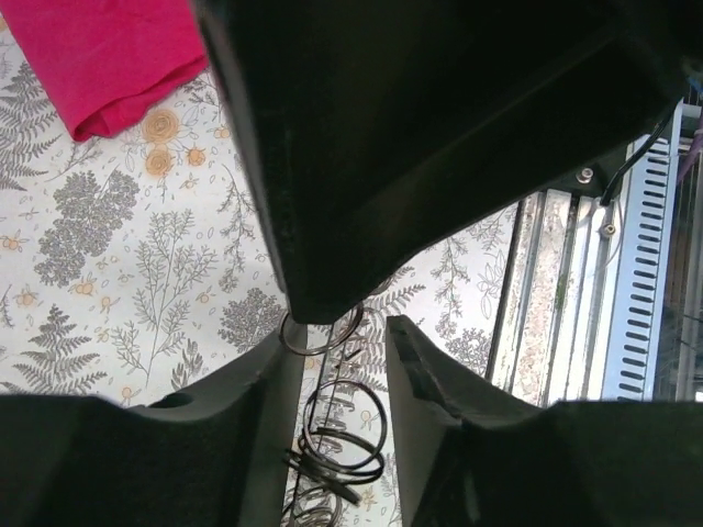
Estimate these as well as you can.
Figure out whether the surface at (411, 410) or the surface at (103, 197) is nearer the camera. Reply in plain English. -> In the depth comparison of the surface at (103, 197) and the surface at (411, 410), the closer one is the surface at (411, 410).
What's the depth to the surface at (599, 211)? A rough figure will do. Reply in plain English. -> The photo places the surface at (599, 211) at a depth of 387 millimeters.
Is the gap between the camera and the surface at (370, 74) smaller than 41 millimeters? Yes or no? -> No.
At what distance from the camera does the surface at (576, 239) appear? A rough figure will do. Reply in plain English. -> The surface at (576, 239) has a depth from the camera of 383 millimeters.
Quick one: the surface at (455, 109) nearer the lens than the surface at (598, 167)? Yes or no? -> Yes.
